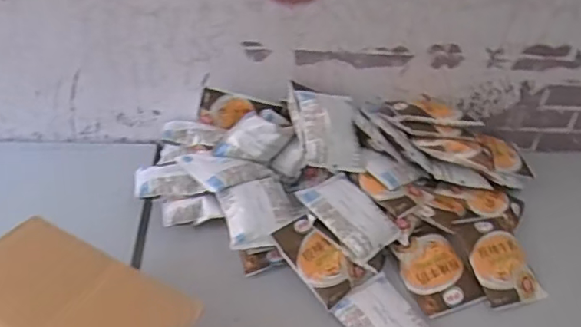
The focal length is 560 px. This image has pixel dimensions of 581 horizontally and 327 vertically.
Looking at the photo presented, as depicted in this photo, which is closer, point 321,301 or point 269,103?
point 321,301

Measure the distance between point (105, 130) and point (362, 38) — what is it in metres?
0.447

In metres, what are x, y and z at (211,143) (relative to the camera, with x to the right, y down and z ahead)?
(-0.122, -0.030, 0.860)

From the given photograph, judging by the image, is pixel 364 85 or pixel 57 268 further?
pixel 364 85

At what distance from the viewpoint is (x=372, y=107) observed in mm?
924

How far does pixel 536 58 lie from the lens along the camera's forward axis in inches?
34.99

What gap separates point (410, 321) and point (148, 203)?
0.412 metres

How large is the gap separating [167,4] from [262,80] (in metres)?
0.184

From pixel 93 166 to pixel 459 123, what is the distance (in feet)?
2.402

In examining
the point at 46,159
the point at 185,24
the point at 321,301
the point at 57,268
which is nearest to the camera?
the point at 57,268

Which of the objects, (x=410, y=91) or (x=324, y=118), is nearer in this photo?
(x=324, y=118)

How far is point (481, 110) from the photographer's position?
94.9 centimetres

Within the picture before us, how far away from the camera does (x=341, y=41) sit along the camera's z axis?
0.840 metres

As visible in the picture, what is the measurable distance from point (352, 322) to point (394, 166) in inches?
9.92

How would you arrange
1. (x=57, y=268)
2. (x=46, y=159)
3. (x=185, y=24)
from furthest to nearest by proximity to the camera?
1. (x=46, y=159)
2. (x=185, y=24)
3. (x=57, y=268)

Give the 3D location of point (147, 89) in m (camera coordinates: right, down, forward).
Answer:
(-0.226, -0.117, 0.882)

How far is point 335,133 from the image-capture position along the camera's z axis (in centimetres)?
81.2

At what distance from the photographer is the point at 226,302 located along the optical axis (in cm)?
74.3

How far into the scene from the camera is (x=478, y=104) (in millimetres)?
939

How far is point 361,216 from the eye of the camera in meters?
0.774

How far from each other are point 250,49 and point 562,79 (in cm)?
50.3

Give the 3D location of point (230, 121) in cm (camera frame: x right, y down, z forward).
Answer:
(-9.5, -6.6, 88.5)

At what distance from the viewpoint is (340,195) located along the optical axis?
79.4 centimetres
